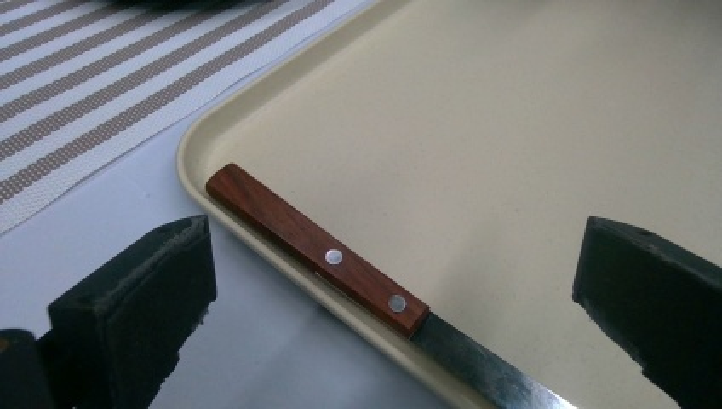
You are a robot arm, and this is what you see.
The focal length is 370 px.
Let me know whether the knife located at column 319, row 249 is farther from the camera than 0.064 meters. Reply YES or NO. YES
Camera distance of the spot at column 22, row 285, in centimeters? 13.2 centimeters
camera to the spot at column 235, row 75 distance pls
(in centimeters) 20.1 centimeters
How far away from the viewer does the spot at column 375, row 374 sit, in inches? 4.9 inches
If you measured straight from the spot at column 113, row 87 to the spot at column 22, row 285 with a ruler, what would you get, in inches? 4.2 inches
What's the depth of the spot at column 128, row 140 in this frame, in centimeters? 17.1 centimeters
